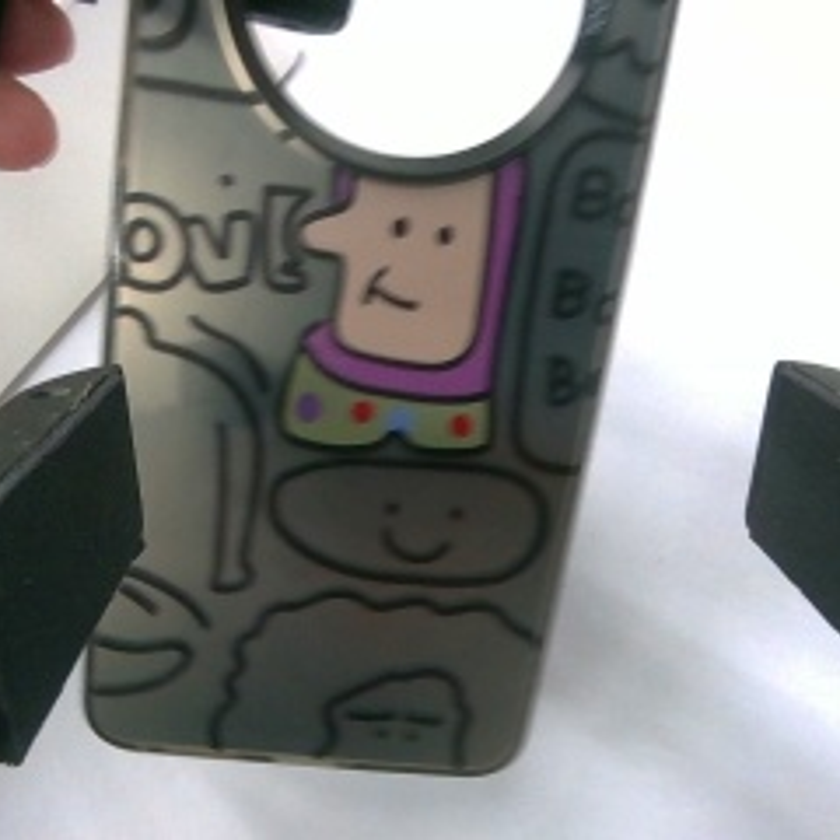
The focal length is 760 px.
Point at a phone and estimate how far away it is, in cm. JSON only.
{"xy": [383, 166], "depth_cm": 11.2}
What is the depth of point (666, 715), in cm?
15.8
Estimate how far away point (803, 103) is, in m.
0.22
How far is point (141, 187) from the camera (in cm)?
11.1
